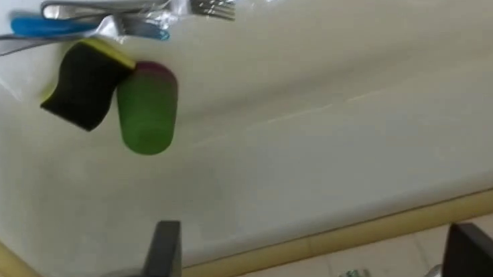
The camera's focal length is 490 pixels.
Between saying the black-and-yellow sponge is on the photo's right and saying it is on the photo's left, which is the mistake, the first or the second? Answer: The first
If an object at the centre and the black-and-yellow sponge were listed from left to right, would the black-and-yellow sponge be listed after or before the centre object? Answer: Before
